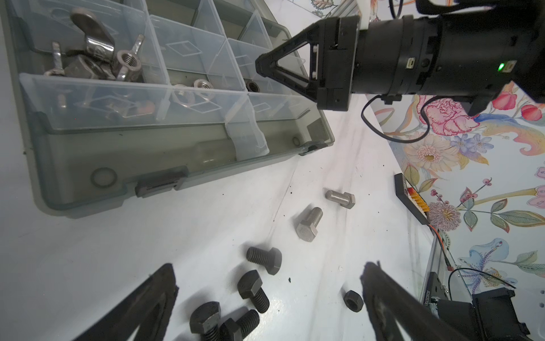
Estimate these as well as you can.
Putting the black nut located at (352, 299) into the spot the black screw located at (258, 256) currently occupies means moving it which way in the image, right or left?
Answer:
Left.
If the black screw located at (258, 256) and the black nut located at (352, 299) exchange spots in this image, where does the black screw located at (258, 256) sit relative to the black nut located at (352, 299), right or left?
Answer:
Right.
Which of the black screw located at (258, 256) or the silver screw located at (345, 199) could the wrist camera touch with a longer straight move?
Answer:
The silver screw.
